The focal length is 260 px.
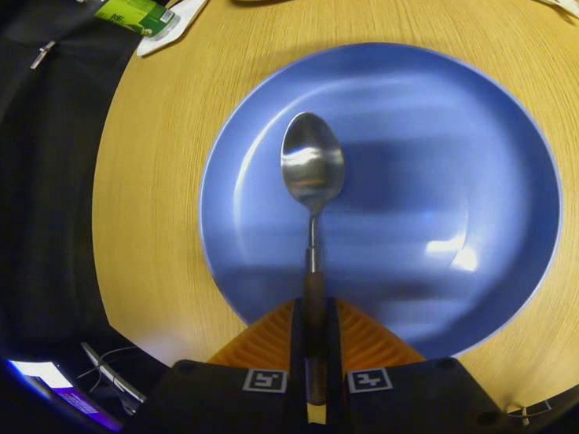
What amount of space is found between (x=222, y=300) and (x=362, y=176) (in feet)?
0.483

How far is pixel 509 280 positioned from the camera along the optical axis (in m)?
0.094

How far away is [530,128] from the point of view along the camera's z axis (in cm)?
7.7

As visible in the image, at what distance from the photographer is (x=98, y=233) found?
0.973 feet

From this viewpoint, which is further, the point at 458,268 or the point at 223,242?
the point at 223,242

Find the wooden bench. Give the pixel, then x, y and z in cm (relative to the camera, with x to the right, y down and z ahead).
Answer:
[155, 184], at (-13.1, -3.4, 22.6)

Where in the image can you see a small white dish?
[185, 16]

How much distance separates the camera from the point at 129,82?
0.296 meters

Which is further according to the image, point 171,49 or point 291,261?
point 171,49

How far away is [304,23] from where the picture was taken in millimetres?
163

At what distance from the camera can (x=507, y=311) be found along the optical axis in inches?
3.47

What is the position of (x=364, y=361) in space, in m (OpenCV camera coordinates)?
(0.026, 0.062, 0.078)

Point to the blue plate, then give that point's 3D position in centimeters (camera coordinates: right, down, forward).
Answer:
(438, 145), at (7.9, -4.4, 11.6)

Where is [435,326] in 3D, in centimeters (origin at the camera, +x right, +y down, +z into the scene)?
(7.8, 7.2, 11.4)

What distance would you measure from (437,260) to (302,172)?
9.2 centimetres

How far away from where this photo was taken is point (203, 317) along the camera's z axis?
0.660 ft

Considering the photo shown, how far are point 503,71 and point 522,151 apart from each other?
0.073 metres

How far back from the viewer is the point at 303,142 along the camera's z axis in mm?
138

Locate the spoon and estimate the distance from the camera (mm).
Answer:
[313, 173], 138 mm

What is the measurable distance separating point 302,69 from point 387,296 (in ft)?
0.524

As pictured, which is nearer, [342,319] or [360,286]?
[342,319]
